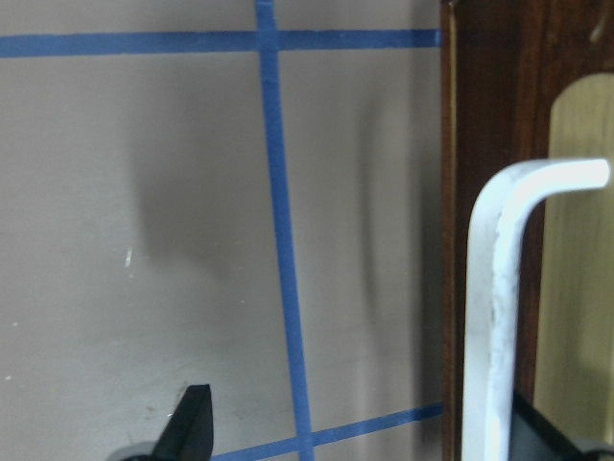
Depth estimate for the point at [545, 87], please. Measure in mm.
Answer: 185
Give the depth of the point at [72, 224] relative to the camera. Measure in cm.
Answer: 22.7
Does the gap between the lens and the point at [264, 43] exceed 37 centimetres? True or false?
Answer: false
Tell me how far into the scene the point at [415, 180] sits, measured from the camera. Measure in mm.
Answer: 273
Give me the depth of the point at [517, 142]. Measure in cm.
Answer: 20.5
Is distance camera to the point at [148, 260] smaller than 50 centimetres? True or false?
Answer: true
